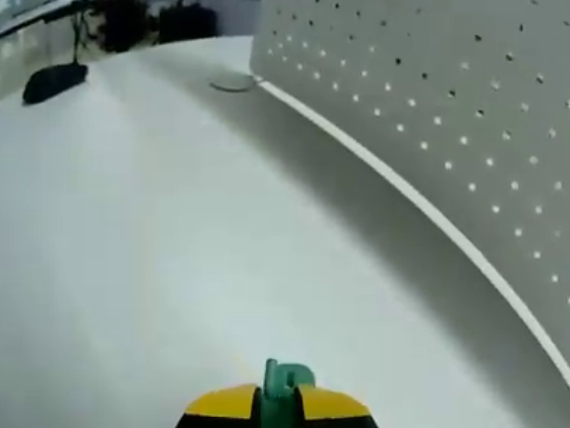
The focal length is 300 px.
Work out how far the spot at pixel [263, 25] is from the camera's viewpoint. -> 301 millimetres
How distant is the pegboard at [496, 111] from the small round disc at [233, 83]? -> 290 millimetres
Is it the case that the spot at pixel [380, 411] is closer to the camera than the pegboard at [496, 111]? Write 1 for yes and 0 for no. -> 1
How far is the table at [132, 251] from where the picture was taken? -> 160 millimetres
